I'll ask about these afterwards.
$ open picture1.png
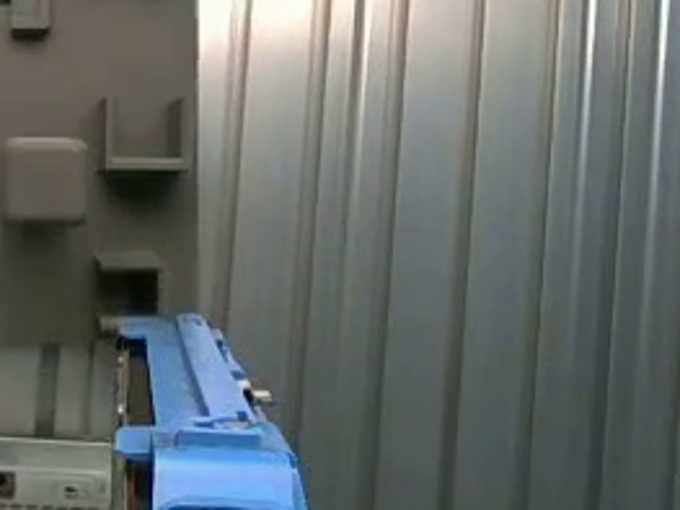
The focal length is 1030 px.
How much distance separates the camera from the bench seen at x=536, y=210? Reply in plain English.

Close to 544 millimeters.

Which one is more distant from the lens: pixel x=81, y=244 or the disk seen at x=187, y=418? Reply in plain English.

Pixel x=81, y=244 is farther.

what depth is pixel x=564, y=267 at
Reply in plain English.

549 millimeters from the camera.

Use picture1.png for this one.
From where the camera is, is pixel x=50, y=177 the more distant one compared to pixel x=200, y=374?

yes

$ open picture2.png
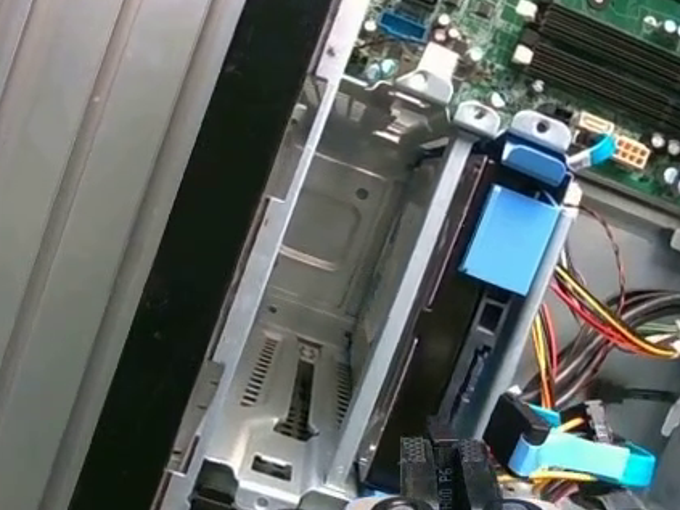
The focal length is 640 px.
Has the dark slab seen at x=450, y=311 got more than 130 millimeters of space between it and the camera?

yes

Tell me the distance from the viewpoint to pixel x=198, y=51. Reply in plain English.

Estimated at 321 millimeters.

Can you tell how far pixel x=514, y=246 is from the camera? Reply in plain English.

173 millimeters.

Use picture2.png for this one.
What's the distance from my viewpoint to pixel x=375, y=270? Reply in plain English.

Looks like 322 millimeters.

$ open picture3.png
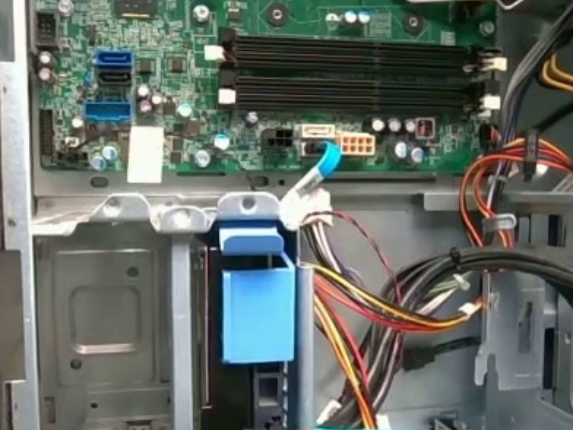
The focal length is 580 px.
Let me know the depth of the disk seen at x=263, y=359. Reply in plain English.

161 millimeters or so.

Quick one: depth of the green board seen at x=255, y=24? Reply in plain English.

Estimated at 299 millimeters.

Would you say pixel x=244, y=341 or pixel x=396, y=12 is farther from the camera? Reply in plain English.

That would be pixel x=396, y=12.

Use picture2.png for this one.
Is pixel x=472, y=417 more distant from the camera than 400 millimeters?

no

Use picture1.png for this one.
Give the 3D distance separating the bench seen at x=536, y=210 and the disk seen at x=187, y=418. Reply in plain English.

The distance is about 428 millimeters.

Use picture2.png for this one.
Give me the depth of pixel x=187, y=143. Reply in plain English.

Roughly 327 millimeters.

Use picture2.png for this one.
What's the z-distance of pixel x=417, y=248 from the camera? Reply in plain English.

It's 177 millimeters away.

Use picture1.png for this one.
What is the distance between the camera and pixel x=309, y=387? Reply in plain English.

About 510 millimeters from the camera.

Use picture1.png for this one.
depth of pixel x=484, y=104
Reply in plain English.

About 535 millimeters from the camera.

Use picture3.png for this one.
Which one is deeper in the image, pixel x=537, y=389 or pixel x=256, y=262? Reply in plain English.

Pixel x=537, y=389 is the more distant one.

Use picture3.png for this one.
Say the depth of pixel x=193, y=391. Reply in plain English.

Roughly 161 millimeters from the viewpoint.

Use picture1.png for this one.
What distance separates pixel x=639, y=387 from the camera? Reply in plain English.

562 millimeters.

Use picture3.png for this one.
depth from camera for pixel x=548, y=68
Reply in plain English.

Roughly 312 millimeters from the viewpoint.

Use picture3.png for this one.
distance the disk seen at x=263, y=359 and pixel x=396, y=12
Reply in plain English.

225 millimeters

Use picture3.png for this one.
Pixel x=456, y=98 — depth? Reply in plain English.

About 322 millimeters from the camera.

